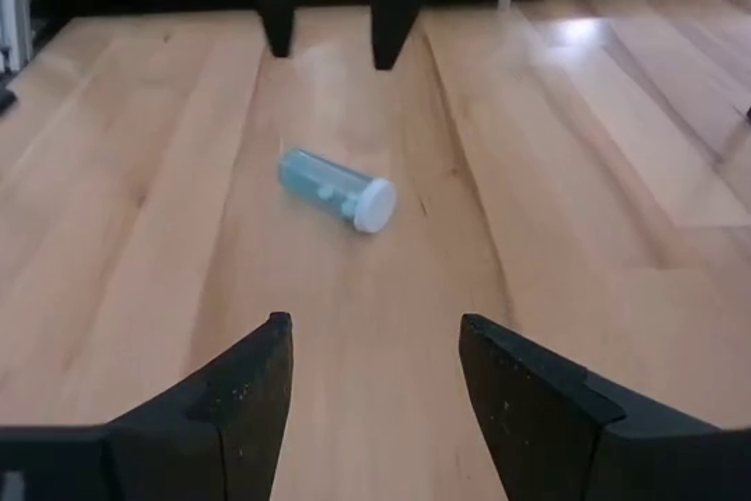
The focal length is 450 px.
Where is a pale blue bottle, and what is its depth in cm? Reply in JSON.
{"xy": [358, 195], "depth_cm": 21.5}
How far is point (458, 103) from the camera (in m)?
0.308
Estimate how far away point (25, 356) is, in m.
0.187
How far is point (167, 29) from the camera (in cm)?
40.4
